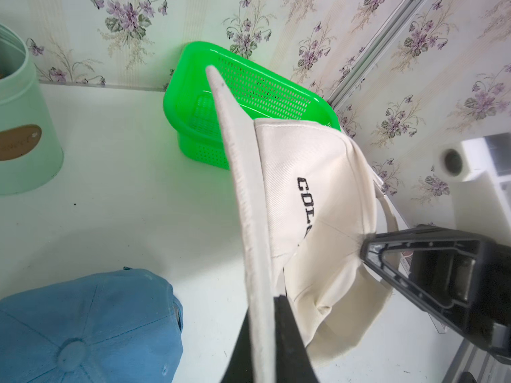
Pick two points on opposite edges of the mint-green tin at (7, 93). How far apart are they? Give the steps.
Actual size ≈ 17.6 cm
Edge pixels: (7, 28), (7, 194)
Apparent size = 194 - 28 = 166 px
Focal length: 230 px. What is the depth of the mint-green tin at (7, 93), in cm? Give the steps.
Depth = focal length · actual size / apparent size = 230 · 17.6 / 166 = 24.4 cm
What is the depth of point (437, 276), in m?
0.178
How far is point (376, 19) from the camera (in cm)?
65.5
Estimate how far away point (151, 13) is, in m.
0.404
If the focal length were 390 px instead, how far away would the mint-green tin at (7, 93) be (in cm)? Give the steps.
Depth = focal length · actual size / apparent size = 390 · 17.6 / 166 = 41.3 cm
